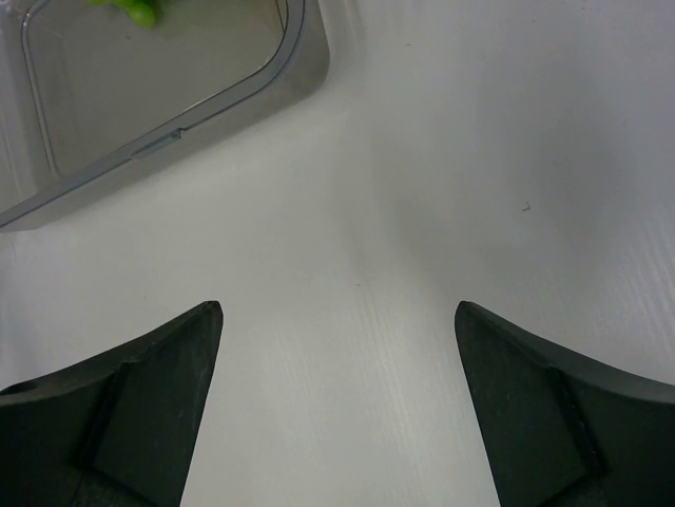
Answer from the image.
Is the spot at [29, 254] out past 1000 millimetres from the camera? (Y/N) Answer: N.
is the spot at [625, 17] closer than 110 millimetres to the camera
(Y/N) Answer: N.
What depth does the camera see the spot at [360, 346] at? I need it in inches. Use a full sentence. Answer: The spot at [360, 346] has a depth from the camera of 11.5 inches.
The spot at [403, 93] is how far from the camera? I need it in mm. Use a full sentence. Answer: In this image, the depth of the spot at [403, 93] is roughly 268 millimetres.
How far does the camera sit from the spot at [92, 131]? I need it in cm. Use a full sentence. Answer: The camera is separated from the spot at [92, 131] by 39.7 centimetres.
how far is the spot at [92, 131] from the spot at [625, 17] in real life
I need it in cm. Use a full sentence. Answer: In the real scene, the spot at [625, 17] and the spot at [92, 131] are separated by 43.2 centimetres, point to point.
